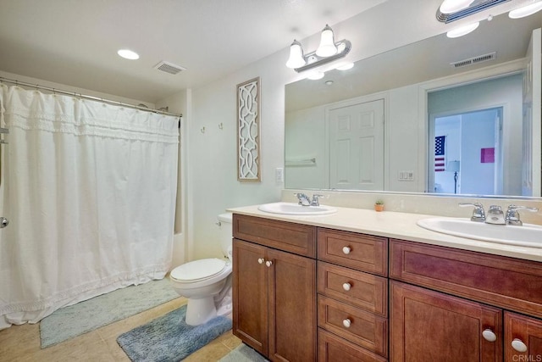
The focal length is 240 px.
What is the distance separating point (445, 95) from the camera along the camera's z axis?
1305 mm

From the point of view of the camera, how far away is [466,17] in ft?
3.97

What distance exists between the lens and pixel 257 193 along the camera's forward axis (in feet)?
7.06

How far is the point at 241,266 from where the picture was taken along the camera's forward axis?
152cm

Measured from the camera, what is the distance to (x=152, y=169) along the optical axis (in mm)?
2598

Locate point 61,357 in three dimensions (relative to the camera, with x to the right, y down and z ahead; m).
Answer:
(-1.30, 1.09, 1.48)

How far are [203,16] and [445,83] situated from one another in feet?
4.90

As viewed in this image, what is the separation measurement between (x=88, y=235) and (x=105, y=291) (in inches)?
22.5

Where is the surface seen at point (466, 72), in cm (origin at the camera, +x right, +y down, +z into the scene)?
(102, -56, 124)

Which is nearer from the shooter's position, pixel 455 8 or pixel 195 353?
pixel 455 8

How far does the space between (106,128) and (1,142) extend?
2.49ft

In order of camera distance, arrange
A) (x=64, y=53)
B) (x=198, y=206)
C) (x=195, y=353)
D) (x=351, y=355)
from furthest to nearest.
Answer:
(x=198, y=206) > (x=64, y=53) > (x=195, y=353) > (x=351, y=355)

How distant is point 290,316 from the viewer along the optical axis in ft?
4.13

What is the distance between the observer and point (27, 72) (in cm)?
223

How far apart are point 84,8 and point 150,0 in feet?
1.39

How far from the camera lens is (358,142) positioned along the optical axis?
1.61 meters

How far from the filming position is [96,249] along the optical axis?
7.43 feet

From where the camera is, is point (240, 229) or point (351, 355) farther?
point (240, 229)

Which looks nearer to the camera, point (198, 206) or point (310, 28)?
point (310, 28)

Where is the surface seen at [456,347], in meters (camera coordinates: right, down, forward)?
(0.62, 0.56, 0.80)

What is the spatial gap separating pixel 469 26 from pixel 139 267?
3193 millimetres

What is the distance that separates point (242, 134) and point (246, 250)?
3.77 ft

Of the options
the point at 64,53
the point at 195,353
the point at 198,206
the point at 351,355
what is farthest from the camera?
the point at 198,206
